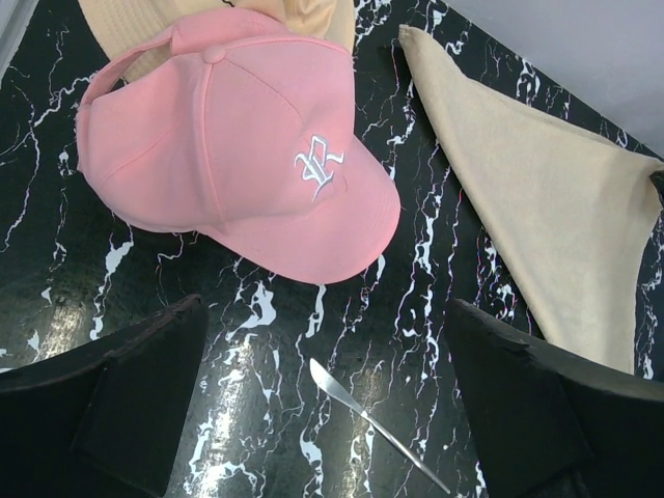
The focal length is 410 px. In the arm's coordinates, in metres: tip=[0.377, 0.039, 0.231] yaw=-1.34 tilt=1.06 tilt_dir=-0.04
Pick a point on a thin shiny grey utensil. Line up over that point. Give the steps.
Thin shiny grey utensil: pixel (322, 376)
Going straight down, the gripper lands at: (219, 304)
Gap right in the picture ≈ 0.098 m
Gap up in the picture ≈ -0.066 m
Picture right, in the arm's axes = (cos(yaw), sin(yaw)) = (cos(-1.34), sin(-1.34)) = (0.229, -0.973)
Picture up, in the arm's axes = (-sin(yaw), cos(yaw)) = (0.973, 0.229)
Move = gap right * picture right + gap up * picture up = 0.098 * (0.229, -0.973) + (-0.066) * (0.973, 0.229) = (-0.042, -0.110) m
Target = tip + move = (0.377, 0.039) + (-0.042, -0.110) = (0.335, -0.071) m
Length of the move = sqrt((-0.042)^2 + (-0.110)^2) = 0.118 m
Already lined up (within 0.02 m)? 0.118 >= 0.02, so no
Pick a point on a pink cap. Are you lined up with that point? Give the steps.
Pink cap: pixel (231, 144)
Going straight down, the gripper lands at: (219, 304)
Gap right in the picture ≈ -0.017 m (measured parallel to the ground, though from here the point appears right of the landing spot)
Gap up in the picture ≈ 0.099 m
Picture right, in the arm's axes = (cos(yaw), sin(yaw)) = (cos(-1.34), sin(-1.34)) = (0.229, -0.973)
Picture up, in the arm's axes = (-sin(yaw), cos(yaw)) = (0.973, 0.229)
Move = gap right * picture right + gap up * picture up = -0.017 * (0.229, -0.973) + 0.099 * (0.973, 0.229) = (0.092, 0.039) m
Target = tip + move = (0.377, 0.039) + (0.092, 0.039) = (0.469, 0.078) m
Length of the move = sqrt(0.092^2 + 0.039^2) = 0.100 m
Lined up (within 0.02 m)? 0.100 >= 0.02, so no
